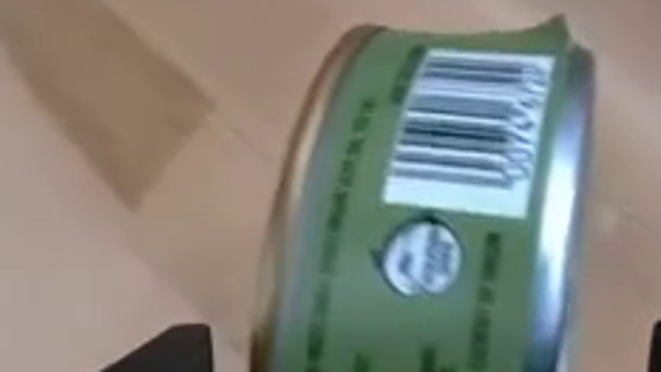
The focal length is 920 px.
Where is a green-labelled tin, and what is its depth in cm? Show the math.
Pixel: (426, 330)
Edges: (265, 286), (569, 326)
Size in the image = sqrt((569 - 265)**2 + (326 - 286)**2) = 307 px
Actual size ~ 3.5 cm
Depth = focal length * actual size / size in the image = 920 * 3.5 / 307 = 10.5 cm
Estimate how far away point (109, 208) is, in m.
0.207
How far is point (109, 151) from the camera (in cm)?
20.8
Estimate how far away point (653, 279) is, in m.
0.174
